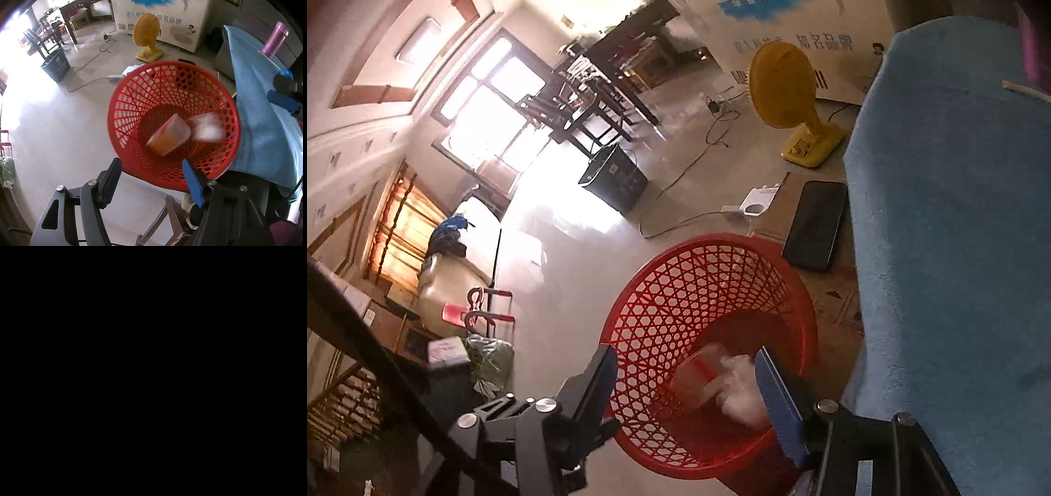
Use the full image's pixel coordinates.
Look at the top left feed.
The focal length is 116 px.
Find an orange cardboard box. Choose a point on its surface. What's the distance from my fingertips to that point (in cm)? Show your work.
Where the fingertips would meet: at (151, 160), depth ~ 13.1 cm
Orange cardboard box: at (168, 137), depth ~ 20.8 cm
Forward = object depth - fingertip depth = 20.8 - 13.1 = 7.7 cm
Right of the fingertips ~ 3.0 cm
Down from the fingertips ~ -2.2 cm
Total distance = sqrt(forward**2 + right**2 + down**2) = sqrt(7.7**2 + 3.0**2 + (-2.2)**2) = 8.6 cm
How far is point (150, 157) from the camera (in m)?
0.25
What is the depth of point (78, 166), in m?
0.70
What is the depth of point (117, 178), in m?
0.09
